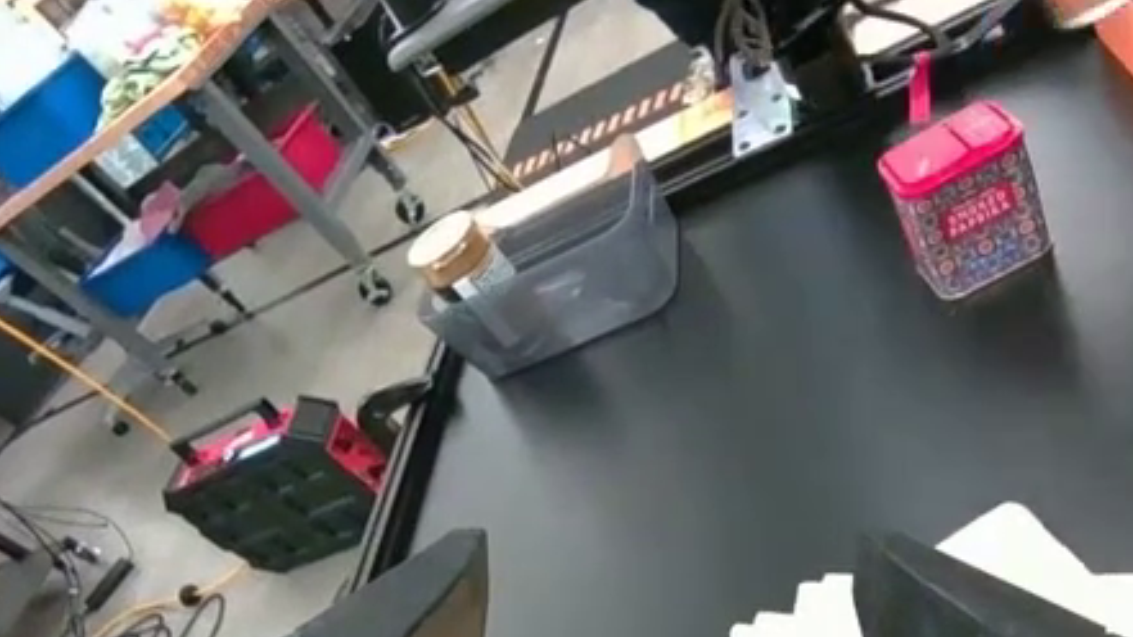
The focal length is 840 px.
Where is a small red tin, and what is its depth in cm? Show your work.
Position in the image: (959, 175)
Endpoints: (939, 122), (1001, 275)
Span in pixels = sqrt((1001 - 939)**2 + (275 - 122)**2) = 165 px
Real span ~ 9.0 cm
Depth = focal length * real span / span in pixels = 840 * 9.0 / 165 = 45.8 cm
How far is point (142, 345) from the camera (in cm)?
349.2
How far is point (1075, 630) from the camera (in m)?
0.075
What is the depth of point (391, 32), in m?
1.112
